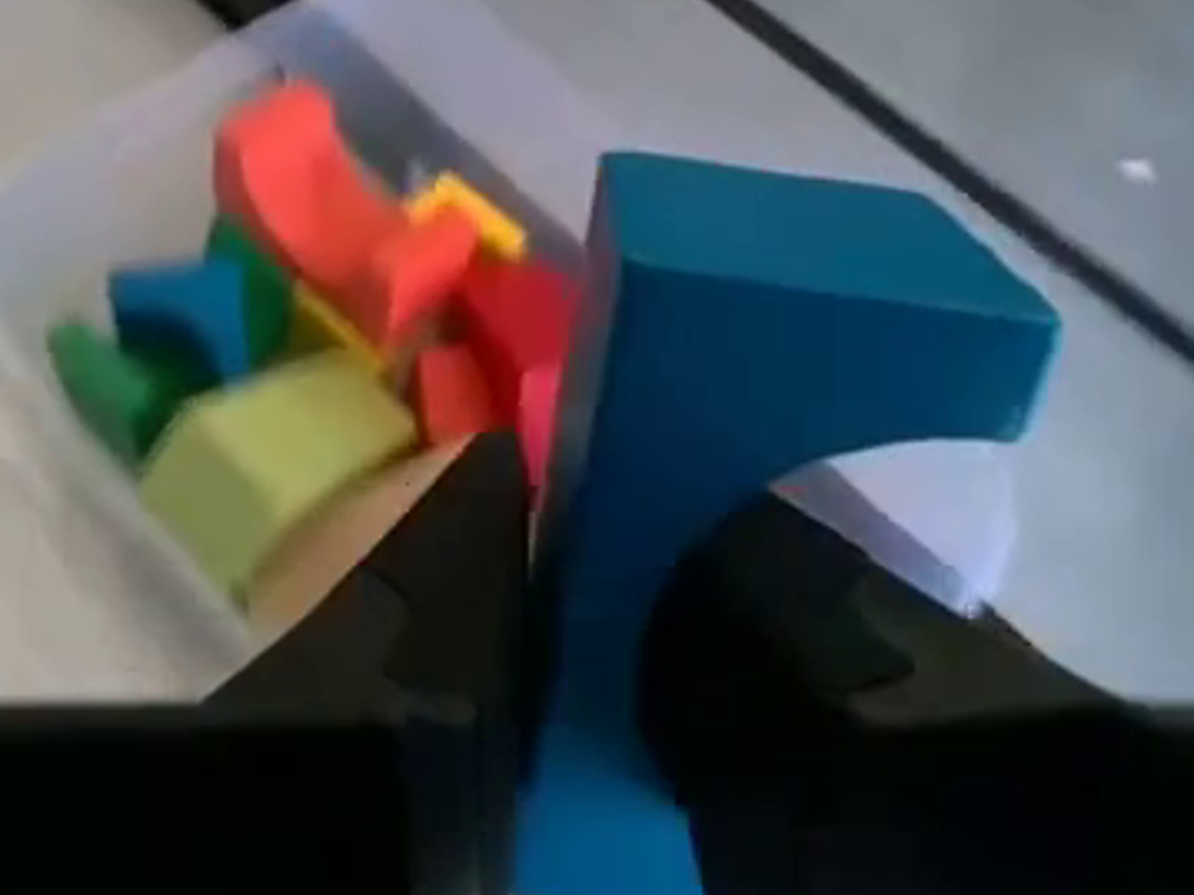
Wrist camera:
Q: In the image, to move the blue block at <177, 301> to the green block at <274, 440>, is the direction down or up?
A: Down.
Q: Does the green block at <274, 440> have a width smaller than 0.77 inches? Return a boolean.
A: False
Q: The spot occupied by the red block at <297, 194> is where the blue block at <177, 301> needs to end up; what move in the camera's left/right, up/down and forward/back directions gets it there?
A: 1.0 inches right, then 1.0 inches up, then 0.5 inches forward.
